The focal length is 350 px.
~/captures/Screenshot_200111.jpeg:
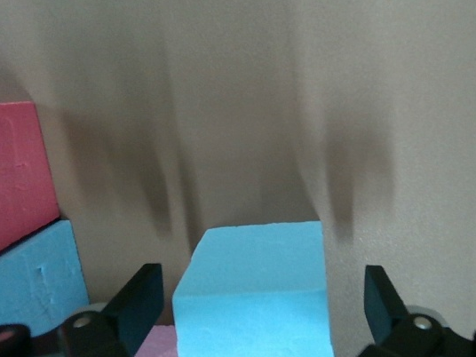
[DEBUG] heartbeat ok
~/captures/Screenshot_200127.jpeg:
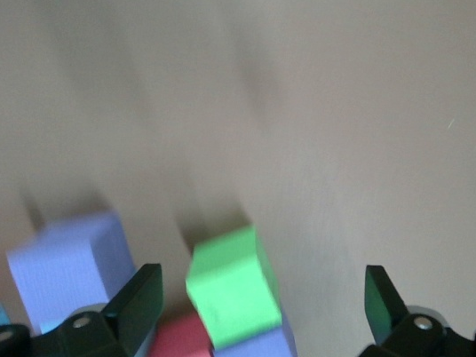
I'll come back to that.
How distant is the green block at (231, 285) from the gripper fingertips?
~4 inches
